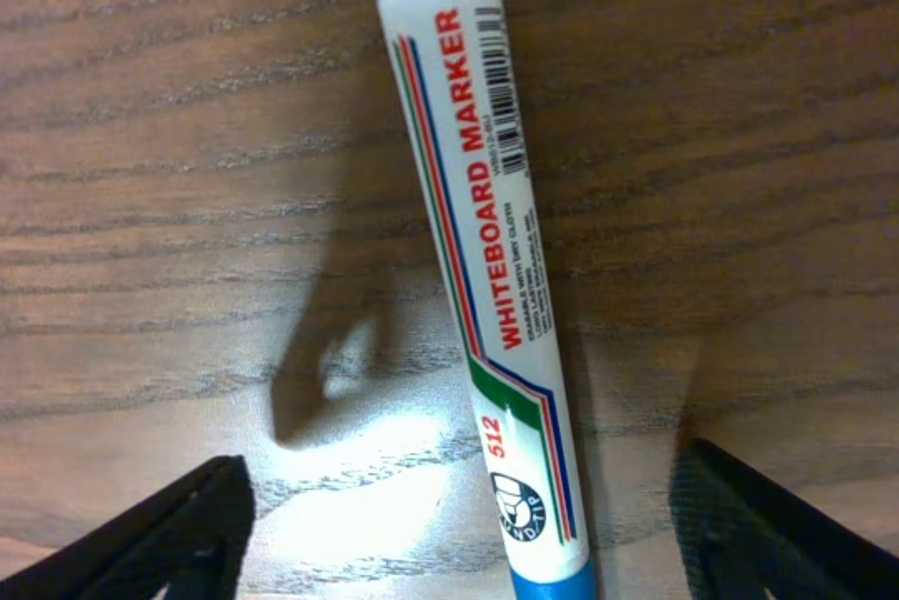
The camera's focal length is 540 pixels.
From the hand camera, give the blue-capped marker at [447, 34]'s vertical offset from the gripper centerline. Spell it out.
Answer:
seven centimetres up
